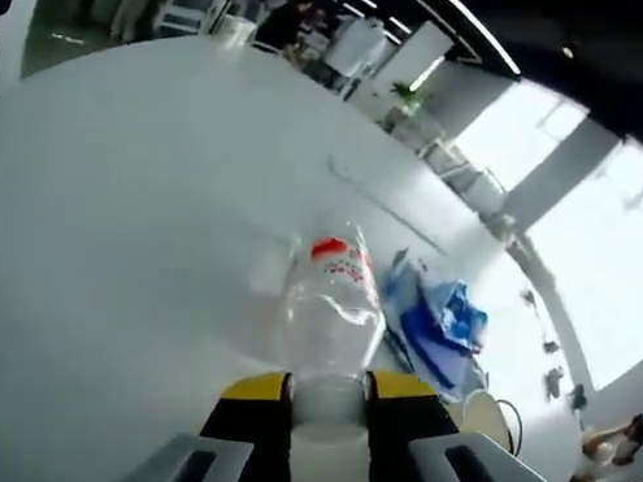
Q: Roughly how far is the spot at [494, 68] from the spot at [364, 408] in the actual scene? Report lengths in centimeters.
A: I get 576.1cm.
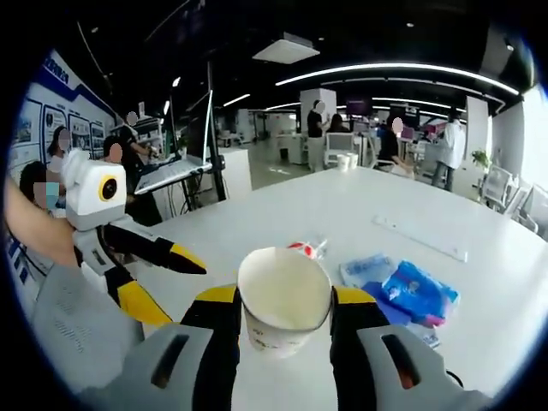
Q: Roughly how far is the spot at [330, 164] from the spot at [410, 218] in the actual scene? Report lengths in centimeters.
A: I get 248.6cm.
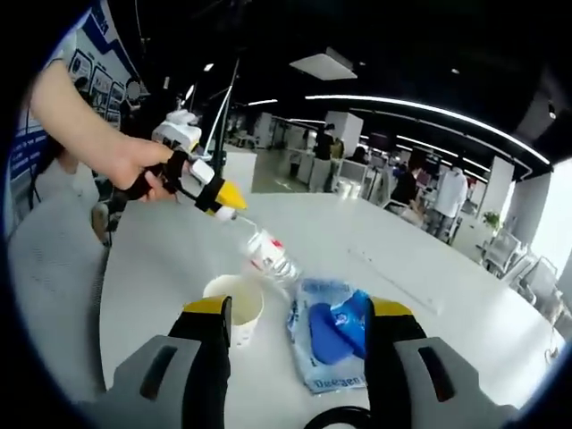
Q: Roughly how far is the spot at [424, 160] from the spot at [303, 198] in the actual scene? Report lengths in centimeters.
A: I get 293.5cm.
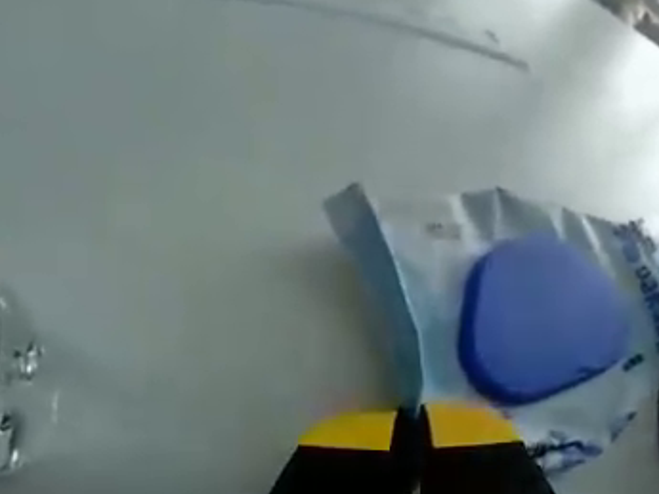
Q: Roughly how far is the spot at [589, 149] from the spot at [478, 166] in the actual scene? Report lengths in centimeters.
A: I get 14.4cm.
